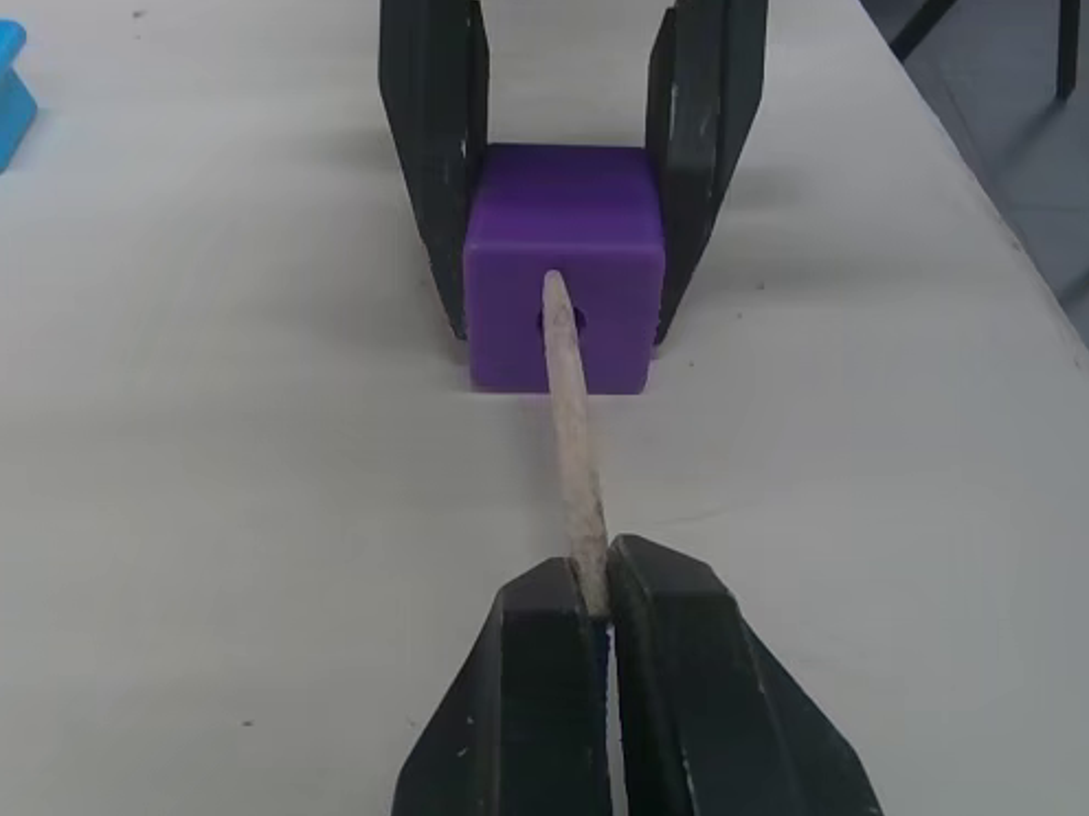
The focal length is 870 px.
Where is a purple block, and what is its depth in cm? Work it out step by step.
Pixel: (574, 209)
Endpoints: (464, 267), (661, 271)
Apparent size = sqrt((661 - 464)^2 + (271 - 267)^2) = 197 px
Real size: about 2.9 cm
Depth = focal length * real size / apparent size = 870 * 2.9 / 197 = 12.8 cm
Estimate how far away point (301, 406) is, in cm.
14.4
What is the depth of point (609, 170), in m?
0.140
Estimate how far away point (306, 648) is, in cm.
11.6
